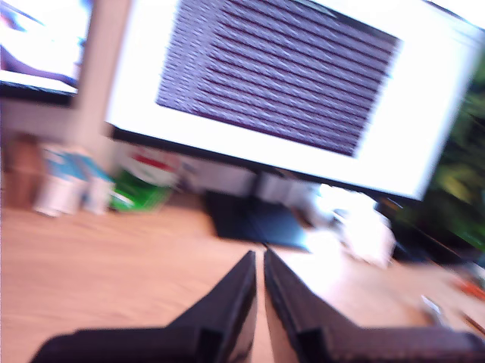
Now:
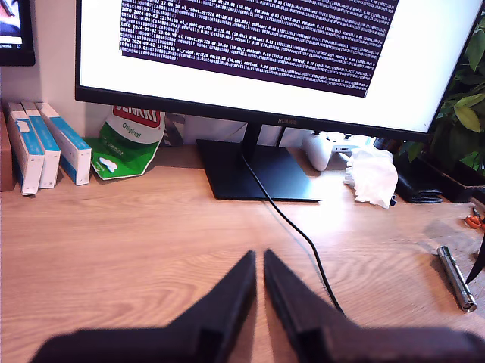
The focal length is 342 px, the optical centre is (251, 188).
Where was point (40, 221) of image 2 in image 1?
[57, 237]
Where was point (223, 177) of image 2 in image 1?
[225, 222]
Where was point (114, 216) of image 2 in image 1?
[122, 242]
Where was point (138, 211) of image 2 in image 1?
[144, 240]
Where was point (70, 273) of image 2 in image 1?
[75, 281]
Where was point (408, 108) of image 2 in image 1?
[399, 173]
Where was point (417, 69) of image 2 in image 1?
[405, 140]
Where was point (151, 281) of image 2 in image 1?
[147, 298]
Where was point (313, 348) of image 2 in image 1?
on the gripper
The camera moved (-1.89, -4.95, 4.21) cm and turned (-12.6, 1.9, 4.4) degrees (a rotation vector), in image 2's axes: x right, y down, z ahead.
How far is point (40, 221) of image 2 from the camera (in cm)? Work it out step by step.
In image 1: (57, 237)
Lens distortion: small
Without the rotation = (57, 237) rotated by (12.6, -1.9, -4.4) degrees = (46, 177)
Shift in y = 177 - 221 = -44 px
Pixels from centre = 177 - 188 = -11 px
Depth = (focal length * move down - pixels from centre * move ahead) / shift = (342 * (-4.95) - (-11) * 4.21) / (-44) = (-1692.9 - (-46.31)) / (-44) = -1646.59 / (-44) = 37.4 cm
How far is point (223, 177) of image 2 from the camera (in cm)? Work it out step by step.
In image 1: (225, 222)
Lens distortion: small
Without the rotation = (225, 222) rotated by (12.6, -1.9, -4.4) degrees = (213, 149)
Shift in y = 149 - 177 = -28 px
Pixels from centre = 149 - 188 = -39 px
Depth = (focal length * move down - pixels from centre * move ahead) / shift = (342 * (-4.95) - (-39) * 4.21) / (-28) = (-1692.9 - (-164.19)) / (-28) = -1528.71 / (-28) = 54.6 cm
